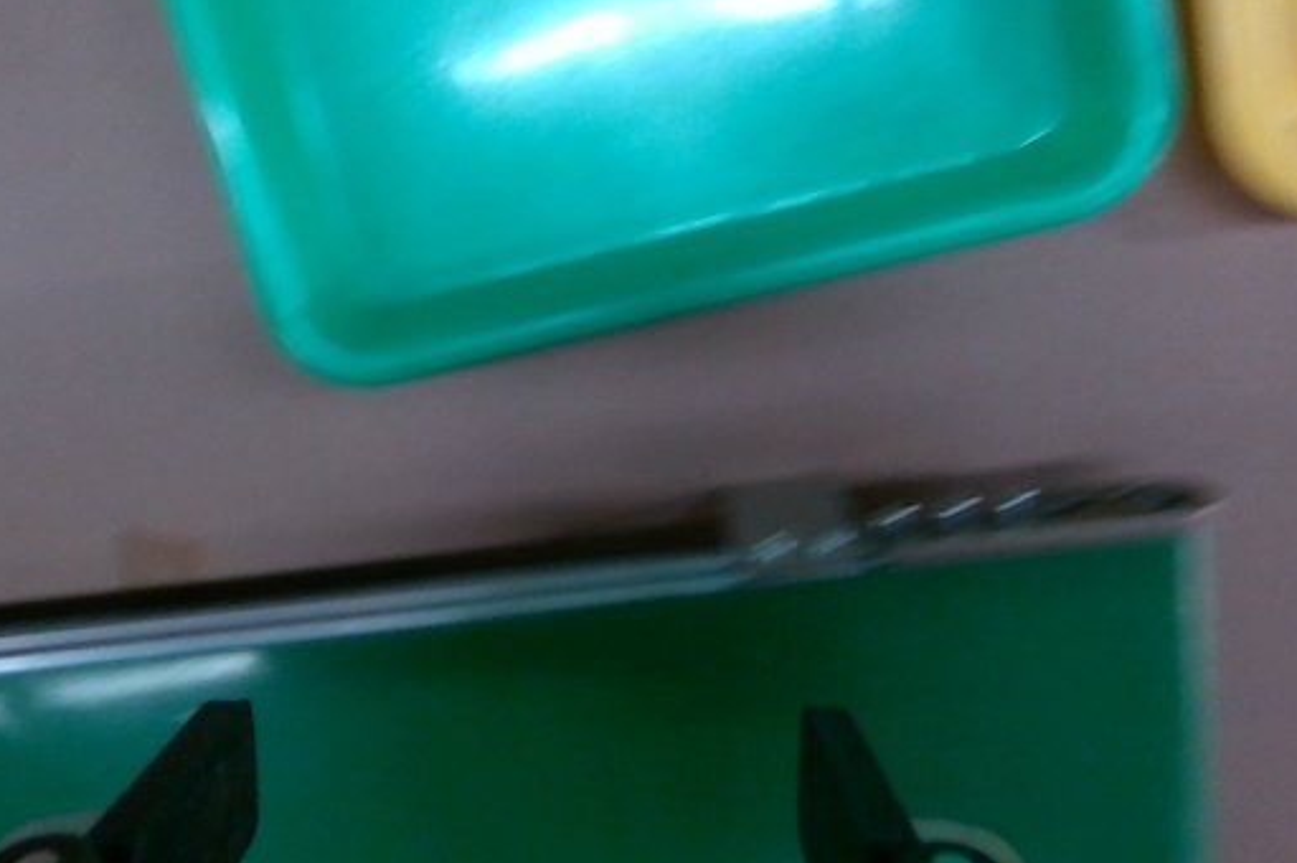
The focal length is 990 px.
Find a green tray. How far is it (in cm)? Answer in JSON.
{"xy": [569, 52], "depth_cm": 28.2}
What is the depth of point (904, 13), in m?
0.272
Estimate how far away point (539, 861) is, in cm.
26.1
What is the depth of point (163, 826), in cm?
11.9
